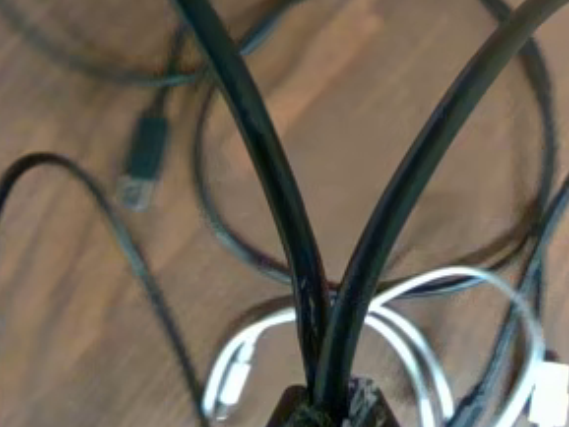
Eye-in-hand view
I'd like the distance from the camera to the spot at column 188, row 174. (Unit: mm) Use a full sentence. The distance between the lens and the spot at column 188, row 174 is 290 mm.
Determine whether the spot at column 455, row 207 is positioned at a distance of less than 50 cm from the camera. Yes.
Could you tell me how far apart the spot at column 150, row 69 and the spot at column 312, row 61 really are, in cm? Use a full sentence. The vector from the spot at column 150, row 69 to the spot at column 312, row 61 has a length of 7.4 cm.
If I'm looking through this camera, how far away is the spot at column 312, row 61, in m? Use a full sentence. The spot at column 312, row 61 has a depth from the camera of 0.295 m.
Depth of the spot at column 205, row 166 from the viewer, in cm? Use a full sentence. The distance from the camera to the spot at column 205, row 166 is 29.0 cm.
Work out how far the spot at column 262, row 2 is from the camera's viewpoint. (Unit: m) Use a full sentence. The camera sees the spot at column 262, row 2 at a depth of 0.300 m.
